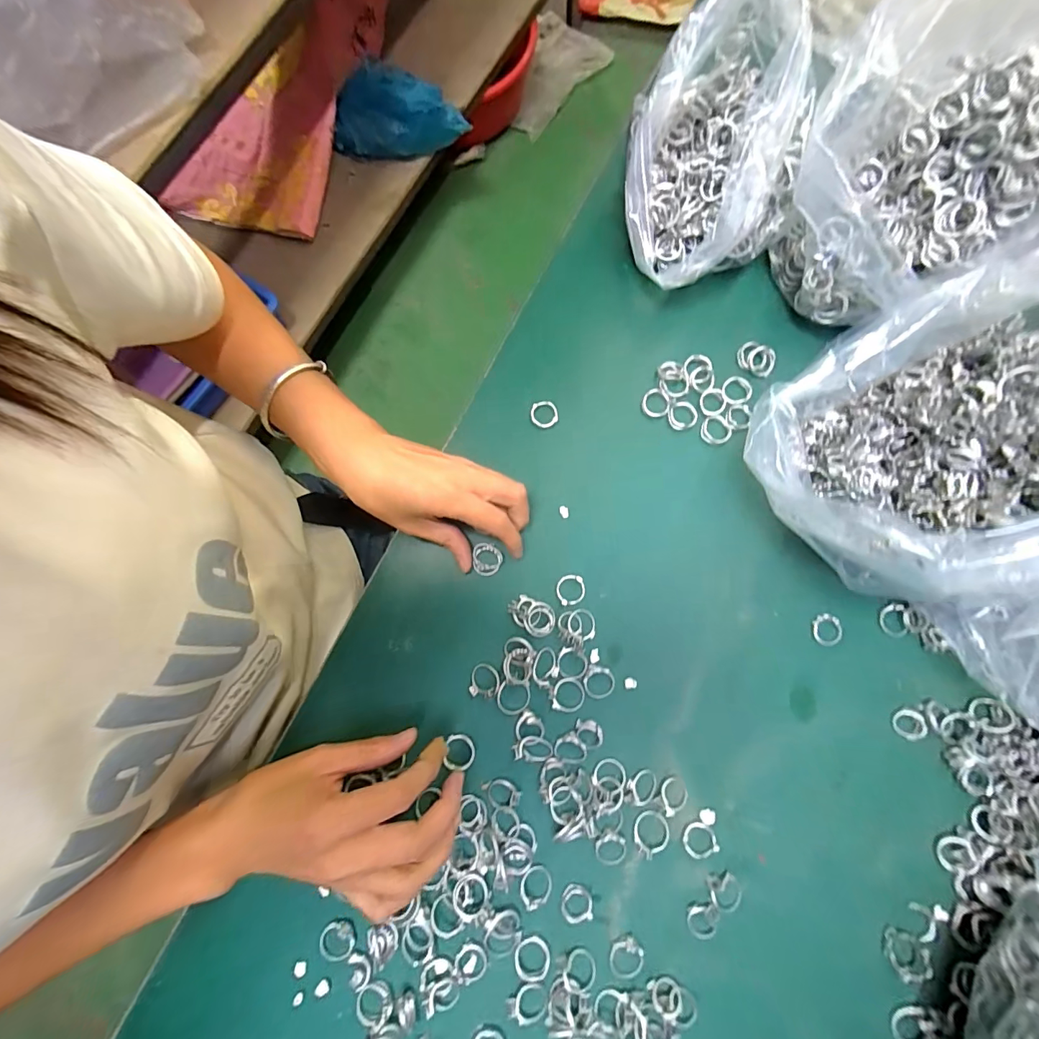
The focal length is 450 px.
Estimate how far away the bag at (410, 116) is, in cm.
95.8
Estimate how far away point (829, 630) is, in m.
0.318
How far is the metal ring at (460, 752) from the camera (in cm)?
30.6
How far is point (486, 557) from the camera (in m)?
0.330
